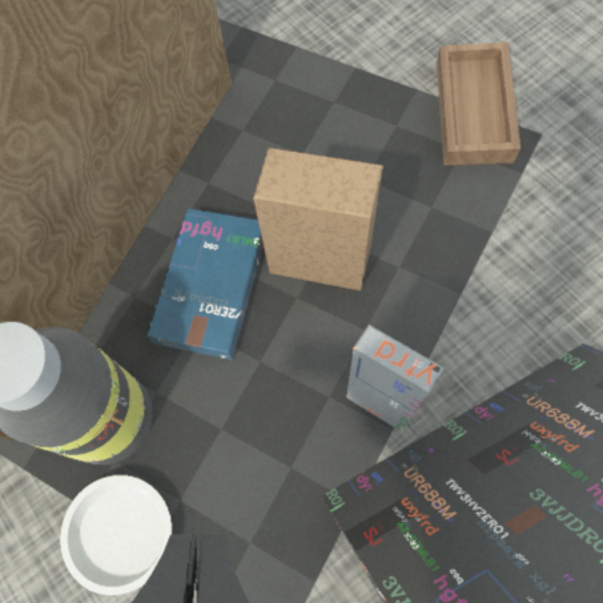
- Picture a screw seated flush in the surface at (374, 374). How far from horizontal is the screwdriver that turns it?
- Around 0°
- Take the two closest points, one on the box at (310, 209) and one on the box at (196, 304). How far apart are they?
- Around 0.7 centimetres
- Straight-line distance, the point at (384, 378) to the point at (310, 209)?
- Around 7.7 centimetres
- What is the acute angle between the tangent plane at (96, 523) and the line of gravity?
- Around 90°
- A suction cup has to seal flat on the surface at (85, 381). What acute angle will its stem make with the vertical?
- Around 60°
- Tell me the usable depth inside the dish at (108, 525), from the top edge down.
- Around 0.8 centimetres
